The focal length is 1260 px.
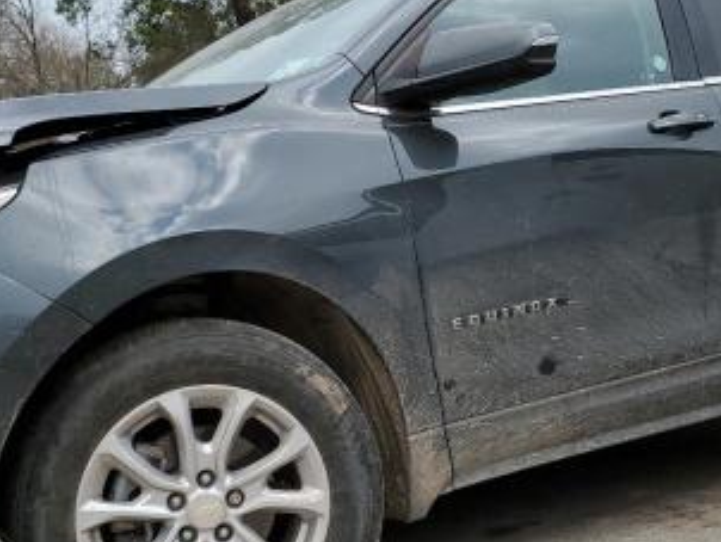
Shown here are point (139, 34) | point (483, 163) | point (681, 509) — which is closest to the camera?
point (483, 163)

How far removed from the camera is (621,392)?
136 inches

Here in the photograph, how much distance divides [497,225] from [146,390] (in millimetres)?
1011

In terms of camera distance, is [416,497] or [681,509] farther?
[681,509]

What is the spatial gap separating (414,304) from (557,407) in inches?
21.3

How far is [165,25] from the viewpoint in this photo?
77.7ft

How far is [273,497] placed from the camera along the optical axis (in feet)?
9.24

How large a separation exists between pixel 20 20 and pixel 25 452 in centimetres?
3230

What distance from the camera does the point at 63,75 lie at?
30.7 metres

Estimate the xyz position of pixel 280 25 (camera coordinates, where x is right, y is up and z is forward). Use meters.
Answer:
(-0.24, 0.75, 3.92)

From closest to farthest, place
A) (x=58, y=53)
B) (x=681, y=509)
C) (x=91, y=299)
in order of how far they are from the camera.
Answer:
(x=91, y=299), (x=681, y=509), (x=58, y=53)

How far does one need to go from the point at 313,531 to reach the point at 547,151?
1.18 meters

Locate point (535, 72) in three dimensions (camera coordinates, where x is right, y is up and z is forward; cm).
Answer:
(43, 49, 314)

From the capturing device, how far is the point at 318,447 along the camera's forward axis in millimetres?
2882

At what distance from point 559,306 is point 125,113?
1.22 metres

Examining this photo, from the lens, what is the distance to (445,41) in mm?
3097

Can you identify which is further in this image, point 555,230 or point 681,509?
point 681,509

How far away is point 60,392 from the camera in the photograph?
8.79 ft

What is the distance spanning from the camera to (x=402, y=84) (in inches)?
123

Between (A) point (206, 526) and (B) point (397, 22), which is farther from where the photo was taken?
(B) point (397, 22)

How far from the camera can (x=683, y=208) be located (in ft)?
11.7

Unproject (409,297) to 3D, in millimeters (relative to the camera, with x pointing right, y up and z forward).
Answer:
(119, -64, 3067)

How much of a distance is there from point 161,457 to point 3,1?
32898mm
